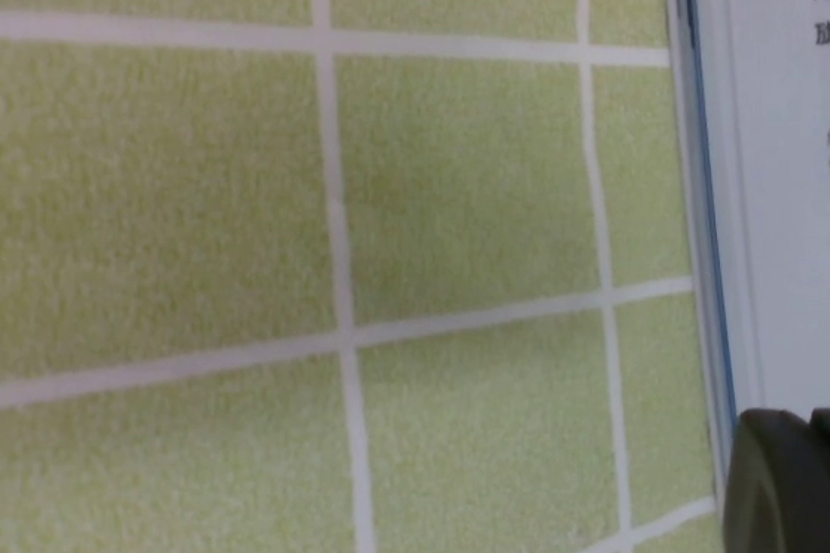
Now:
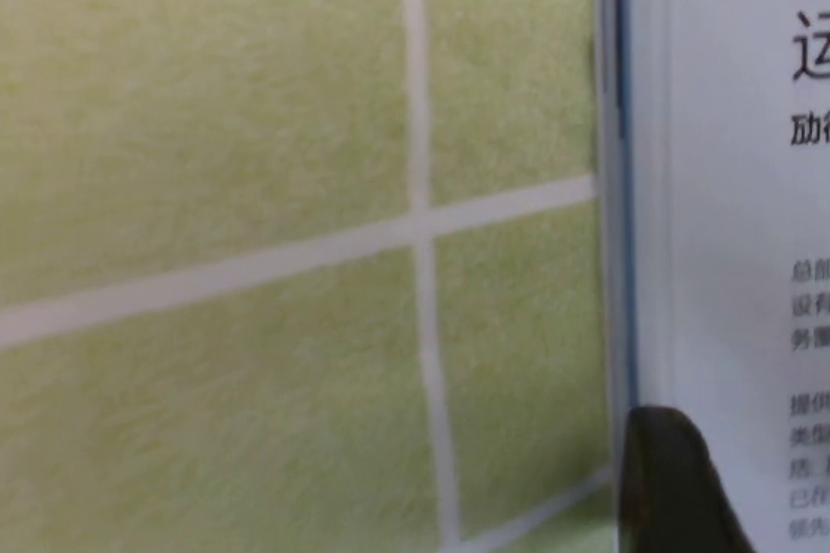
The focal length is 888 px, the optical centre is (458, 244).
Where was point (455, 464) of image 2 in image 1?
[606, 234]
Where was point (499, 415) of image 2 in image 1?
[632, 208]
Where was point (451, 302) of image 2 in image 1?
[602, 113]
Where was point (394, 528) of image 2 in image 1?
[570, 268]
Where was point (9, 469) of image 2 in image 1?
[356, 132]
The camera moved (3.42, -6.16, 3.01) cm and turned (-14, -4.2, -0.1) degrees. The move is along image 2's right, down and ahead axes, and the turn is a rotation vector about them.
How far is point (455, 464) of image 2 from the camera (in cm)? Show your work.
Same point in image 1: (606, 234)
Lens distortion: small
With the camera's turn undone = (606, 234) rotated by (14, 4.2, 0.1) degrees = (681, 10)
Disparity in y = 10 - 464 = -454 px
Pixels from centre = 10 - 244 = -234 px
Depth = (focal length * move down - pixels from centre * move ahead) / disparity = (888 * (-6.16) - (-234) * 3.01) / (-454) = (-5470.08 - (-704.34)) / (-454) = -4765.74 / (-454) = 10.5 cm
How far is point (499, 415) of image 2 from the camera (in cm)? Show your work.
Same point in image 1: (632, 208)
Lens distortion: small
With the camera's turn undone = (632, 208) rotated by (14, 4.2, 0.1) degrees = (710, -18)
Disparity in y = -18 - 415 = -433 px
Pixels from centre = -18 - 244 = -262 px
Depth = (focal length * move down - pixels from centre * move ahead) / disparity = (888 * (-6.16) - (-262) * 3.01) / (-433) = (-5470.08 - (-788.62)) / (-433) = -4681.46 / (-433) = 10.8 cm
